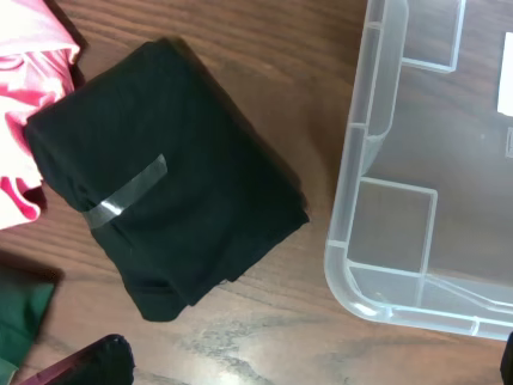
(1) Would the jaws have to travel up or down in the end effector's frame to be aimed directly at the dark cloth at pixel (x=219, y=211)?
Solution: In the gripper frame, pointing straight at the dark cloth at pixel (x=219, y=211) requires the gripper to move down.
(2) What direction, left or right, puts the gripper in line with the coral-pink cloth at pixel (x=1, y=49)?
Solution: For the coral-pink cloth at pixel (x=1, y=49), it's left.
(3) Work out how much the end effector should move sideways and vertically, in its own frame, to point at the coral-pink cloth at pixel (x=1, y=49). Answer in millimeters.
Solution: It's 215mm to the left and 58mm up in the gripper's frame.
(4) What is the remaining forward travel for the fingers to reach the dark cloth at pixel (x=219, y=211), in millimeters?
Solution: Roughly 171mm.
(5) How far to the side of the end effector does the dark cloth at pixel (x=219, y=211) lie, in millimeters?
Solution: Should be 61mm to the left.
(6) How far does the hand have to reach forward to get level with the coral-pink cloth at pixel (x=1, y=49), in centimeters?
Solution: The coral-pink cloth at pixel (x=1, y=49) is 22.1cm ahead.
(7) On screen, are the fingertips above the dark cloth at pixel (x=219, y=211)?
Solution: No.
